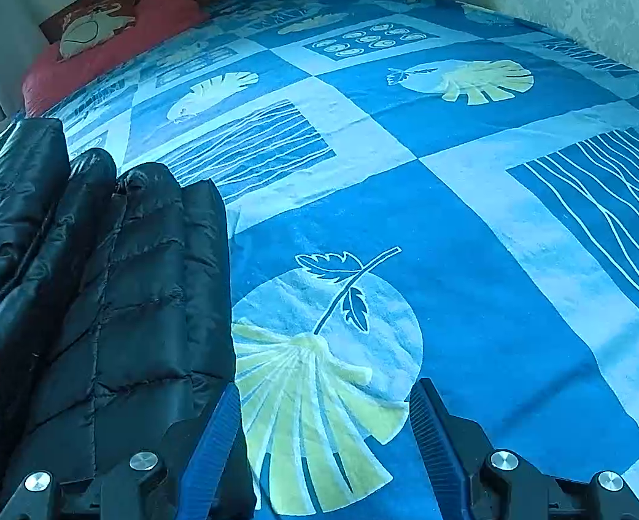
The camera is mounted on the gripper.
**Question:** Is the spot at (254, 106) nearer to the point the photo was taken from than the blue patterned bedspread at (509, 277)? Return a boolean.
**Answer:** false

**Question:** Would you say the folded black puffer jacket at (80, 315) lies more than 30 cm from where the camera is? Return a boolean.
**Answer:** false

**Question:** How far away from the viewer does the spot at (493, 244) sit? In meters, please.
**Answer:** 0.186 m.

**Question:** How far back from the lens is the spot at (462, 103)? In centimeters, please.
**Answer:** Roughly 28.6 cm.

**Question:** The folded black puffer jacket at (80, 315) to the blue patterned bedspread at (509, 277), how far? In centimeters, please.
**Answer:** roughly 20.7 cm

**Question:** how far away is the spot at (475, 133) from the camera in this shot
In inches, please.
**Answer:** Maybe 10.0 in.

